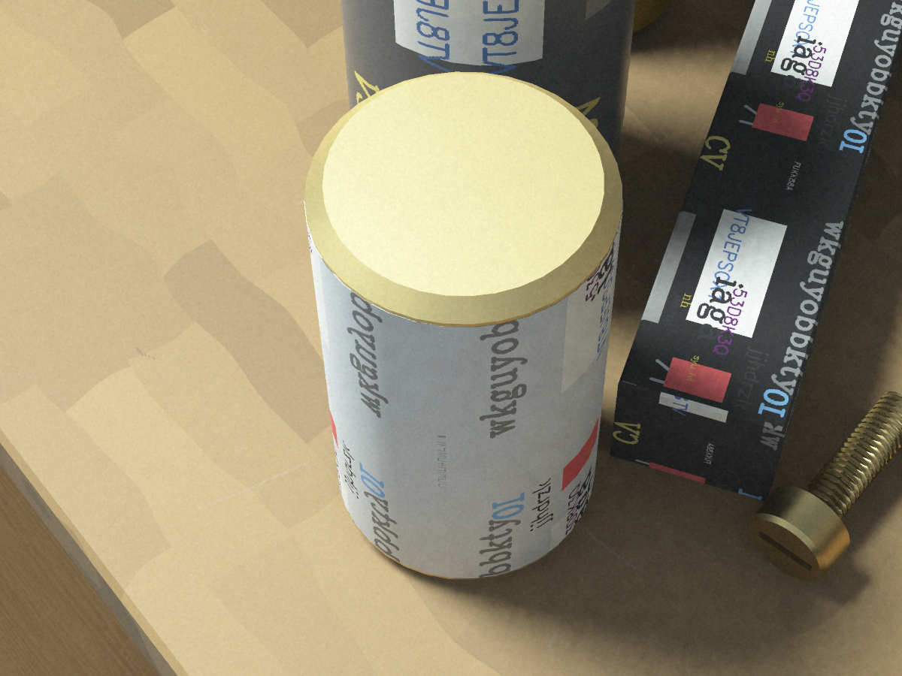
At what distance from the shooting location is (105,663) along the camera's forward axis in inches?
55.81

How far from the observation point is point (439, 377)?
0.393 meters

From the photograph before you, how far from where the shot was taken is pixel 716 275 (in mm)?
481

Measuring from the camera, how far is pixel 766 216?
0.491m

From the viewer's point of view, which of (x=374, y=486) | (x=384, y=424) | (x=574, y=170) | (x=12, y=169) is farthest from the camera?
(x=12, y=169)

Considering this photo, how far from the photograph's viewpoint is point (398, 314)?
37.8 centimetres

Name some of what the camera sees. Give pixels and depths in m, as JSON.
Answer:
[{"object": "bolt", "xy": [818, 510], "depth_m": 0.460}]

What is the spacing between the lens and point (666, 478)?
491 mm

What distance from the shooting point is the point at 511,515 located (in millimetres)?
447

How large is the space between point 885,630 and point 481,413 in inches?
5.13

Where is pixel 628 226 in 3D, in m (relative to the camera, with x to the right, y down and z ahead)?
(0.050, -0.031, 0.536)

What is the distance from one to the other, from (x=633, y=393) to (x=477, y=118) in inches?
3.82

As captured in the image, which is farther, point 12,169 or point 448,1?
point 12,169

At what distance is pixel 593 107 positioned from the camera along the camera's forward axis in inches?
18.45

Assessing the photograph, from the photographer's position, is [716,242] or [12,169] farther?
[12,169]

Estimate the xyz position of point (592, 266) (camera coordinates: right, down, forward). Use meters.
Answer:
(0.029, -0.014, 0.383)

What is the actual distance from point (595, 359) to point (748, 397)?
0.197 feet

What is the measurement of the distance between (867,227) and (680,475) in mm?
99
